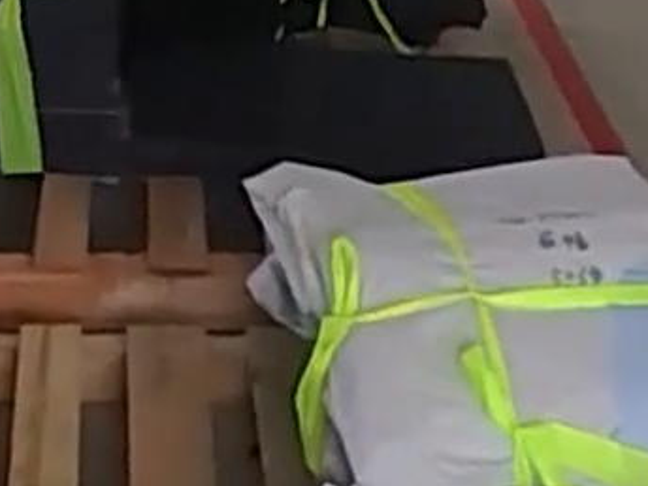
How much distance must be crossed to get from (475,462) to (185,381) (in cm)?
47.3

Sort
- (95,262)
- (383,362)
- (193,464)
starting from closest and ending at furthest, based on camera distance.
(383,362) → (193,464) → (95,262)

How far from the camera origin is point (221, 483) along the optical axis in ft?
5.116

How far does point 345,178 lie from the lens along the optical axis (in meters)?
1.521

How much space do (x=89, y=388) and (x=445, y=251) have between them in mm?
503

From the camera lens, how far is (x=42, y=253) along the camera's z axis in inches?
68.17

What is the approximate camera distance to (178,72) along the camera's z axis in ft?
7.478

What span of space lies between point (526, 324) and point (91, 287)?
0.608 metres

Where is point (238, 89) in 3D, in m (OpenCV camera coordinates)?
(-0.142, -0.254, 2.269)

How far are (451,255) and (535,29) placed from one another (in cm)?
107.7

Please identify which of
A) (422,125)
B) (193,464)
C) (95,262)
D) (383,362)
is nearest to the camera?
(383,362)

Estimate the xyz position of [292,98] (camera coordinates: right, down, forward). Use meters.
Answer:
(-0.052, -0.235, 2.245)

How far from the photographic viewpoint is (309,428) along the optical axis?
54.25 inches

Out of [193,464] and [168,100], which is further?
[168,100]

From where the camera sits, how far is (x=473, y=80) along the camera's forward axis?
2.131m

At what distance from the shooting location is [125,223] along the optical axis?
5.975 feet

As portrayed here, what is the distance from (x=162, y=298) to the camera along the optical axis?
5.662 feet

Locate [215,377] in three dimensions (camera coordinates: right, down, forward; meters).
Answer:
(-0.131, 0.162, 1.650)

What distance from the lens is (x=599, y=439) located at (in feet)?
4.329

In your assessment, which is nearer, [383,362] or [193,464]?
[383,362]

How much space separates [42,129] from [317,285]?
603 millimetres

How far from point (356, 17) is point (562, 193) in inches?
30.63

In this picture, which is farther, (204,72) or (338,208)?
(204,72)
